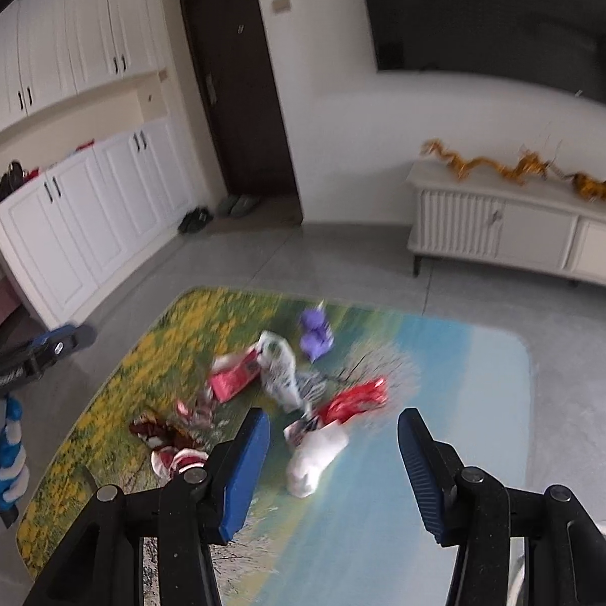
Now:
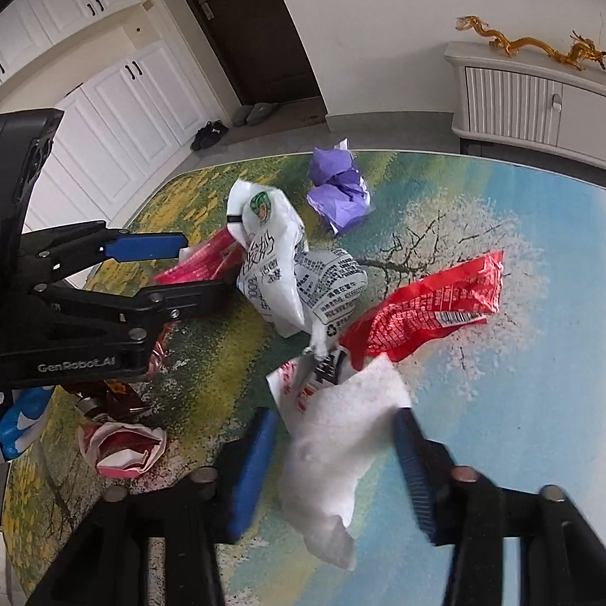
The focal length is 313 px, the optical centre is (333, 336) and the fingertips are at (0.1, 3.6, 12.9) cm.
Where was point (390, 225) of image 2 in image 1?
[341, 356]
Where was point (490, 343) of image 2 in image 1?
[385, 417]
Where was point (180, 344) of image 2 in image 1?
[223, 412]
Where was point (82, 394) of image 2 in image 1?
[150, 434]
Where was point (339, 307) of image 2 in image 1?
[315, 398]
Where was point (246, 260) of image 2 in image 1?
[268, 375]
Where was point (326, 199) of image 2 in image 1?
[310, 344]
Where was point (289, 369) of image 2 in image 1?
[292, 427]
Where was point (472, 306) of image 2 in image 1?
[372, 401]
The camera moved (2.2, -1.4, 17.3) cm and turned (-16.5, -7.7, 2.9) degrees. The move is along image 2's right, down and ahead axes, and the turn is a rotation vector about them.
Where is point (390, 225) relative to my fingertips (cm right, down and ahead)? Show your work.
Same point in image 1: (341, 356)
Lens distortion: too large to triangulate
Depth by eye ≈ 18.3 cm
Right of the camera ≈ 3.5 cm
Down from the camera ≈ -6.9 cm
From the fingertips = (right, down, depth) - fingertips = (3.5, -6.9, 18.3) - (0.1, 3.6, 12.9) = (3.4, -10.5, 5.4) cm
Between the fingers? no
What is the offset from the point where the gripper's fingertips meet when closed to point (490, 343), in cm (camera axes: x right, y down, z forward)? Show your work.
Same point in image 1: (385, 417)
Lens distortion: too large to triangulate
Depth by eye ≈ 13.1 cm
Right of the camera ≈ 7.3 cm
Down from the camera ≈ 0.3 cm
From the fingertips = (right, down, depth) - fingertips = (7.3, 0.3, 13.1) - (0.1, 3.6, 12.9) = (7.2, -3.3, 0.2) cm
Between the fingers? no
